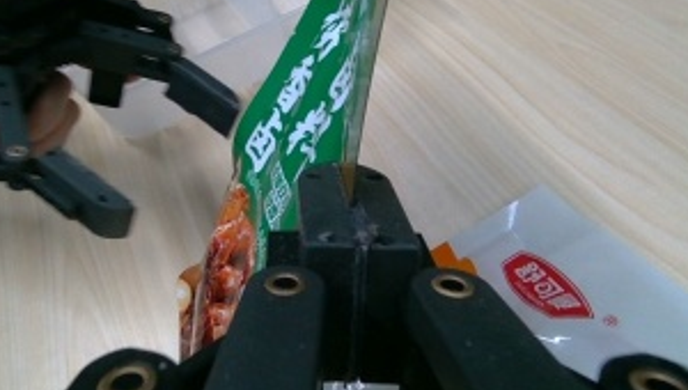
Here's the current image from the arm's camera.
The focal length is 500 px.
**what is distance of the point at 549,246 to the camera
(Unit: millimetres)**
Depth: 245 mm.

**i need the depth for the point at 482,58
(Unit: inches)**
Somewhere near 14.0 in.

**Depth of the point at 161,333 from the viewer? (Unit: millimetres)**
Roughly 261 mm from the viewpoint.

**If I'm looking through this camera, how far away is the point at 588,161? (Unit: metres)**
0.298 m from the camera.

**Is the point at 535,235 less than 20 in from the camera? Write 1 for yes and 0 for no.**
1

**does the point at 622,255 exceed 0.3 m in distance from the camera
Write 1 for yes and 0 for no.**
0

